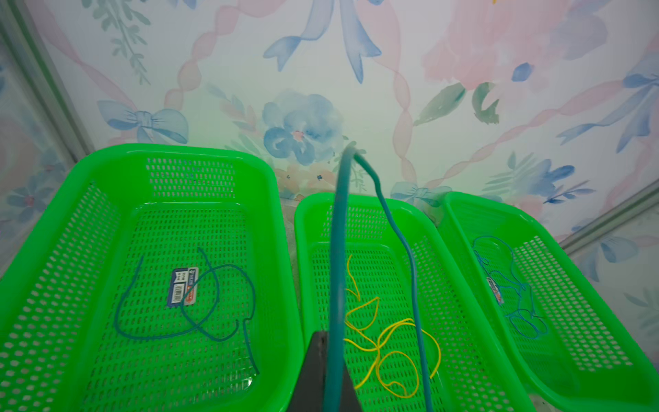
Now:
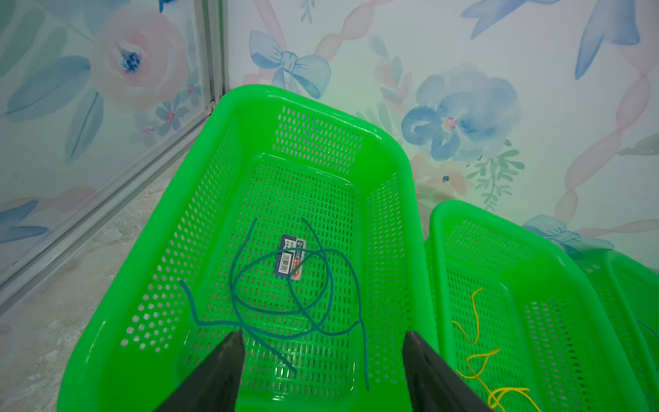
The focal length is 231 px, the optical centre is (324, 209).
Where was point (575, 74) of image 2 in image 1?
[358, 80]
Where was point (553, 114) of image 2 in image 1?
[362, 109]
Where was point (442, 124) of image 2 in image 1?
[293, 136]
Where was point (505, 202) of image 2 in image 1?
[370, 180]
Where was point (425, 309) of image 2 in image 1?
[285, 288]
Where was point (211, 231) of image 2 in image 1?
[86, 297]
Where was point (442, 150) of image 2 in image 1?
[305, 156]
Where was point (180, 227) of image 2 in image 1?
[32, 300]
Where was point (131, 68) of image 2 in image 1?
out of view
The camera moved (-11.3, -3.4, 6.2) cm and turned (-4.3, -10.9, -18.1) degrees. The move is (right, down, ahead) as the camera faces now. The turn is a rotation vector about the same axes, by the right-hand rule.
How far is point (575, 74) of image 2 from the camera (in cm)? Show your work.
Same point in image 1: (358, 80)
Lens distortion: small, but non-square pixels can throw off triangulation
Depth ≈ 27.3 cm
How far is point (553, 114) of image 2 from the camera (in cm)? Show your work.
Same point in image 1: (362, 109)
Lens distortion: small, but non-square pixels can throw off triangulation
Depth ≈ 30.6 cm
